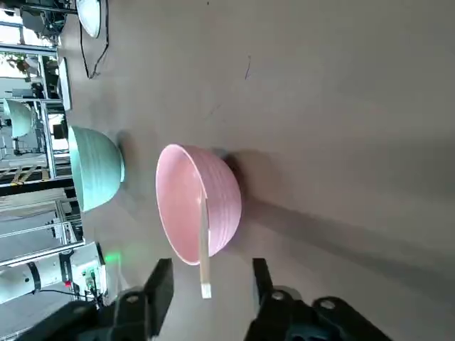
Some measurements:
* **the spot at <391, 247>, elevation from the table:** 0.0 cm.
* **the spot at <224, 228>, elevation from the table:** 4.0 cm.
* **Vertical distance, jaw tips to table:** 9.2 cm.
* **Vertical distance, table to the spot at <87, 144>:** 7.7 cm.
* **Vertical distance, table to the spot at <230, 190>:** 2.8 cm.
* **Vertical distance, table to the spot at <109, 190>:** 4.4 cm.
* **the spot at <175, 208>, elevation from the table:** 4.2 cm.
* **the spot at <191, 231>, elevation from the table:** 3.5 cm.
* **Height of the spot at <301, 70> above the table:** 0.0 cm.
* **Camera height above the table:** 16.6 cm.
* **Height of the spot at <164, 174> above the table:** 5.0 cm.
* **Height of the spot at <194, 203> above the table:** 2.1 cm.
